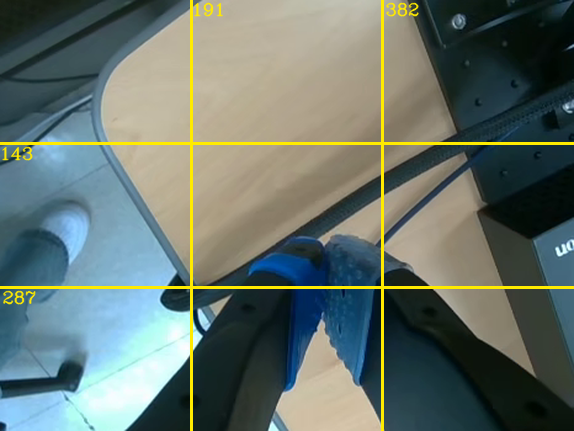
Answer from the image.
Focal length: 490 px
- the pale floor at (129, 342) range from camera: 114.9 cm
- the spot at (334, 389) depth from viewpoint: 42.5 cm
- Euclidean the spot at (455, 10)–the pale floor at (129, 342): 105.1 cm
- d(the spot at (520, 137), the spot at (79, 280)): 100.1 cm
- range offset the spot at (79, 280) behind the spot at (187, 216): 73.0 cm
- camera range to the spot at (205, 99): 35.0 cm
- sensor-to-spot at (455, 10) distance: 33.7 cm
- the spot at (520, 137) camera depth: 37.5 cm
